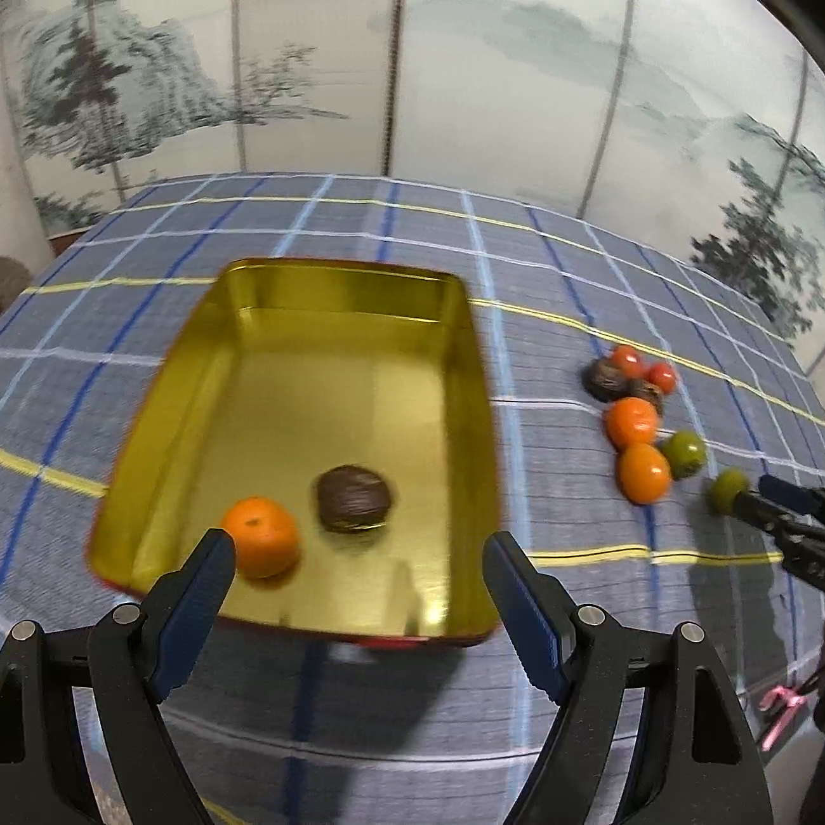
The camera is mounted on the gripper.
Find the distance between the dark brown fruit at (353, 497) and the camera. Use mm. Just the number. -> 177
Does the width of the dark brown fruit at (353, 497) exceed 25 mm? Answer yes or no. -> yes
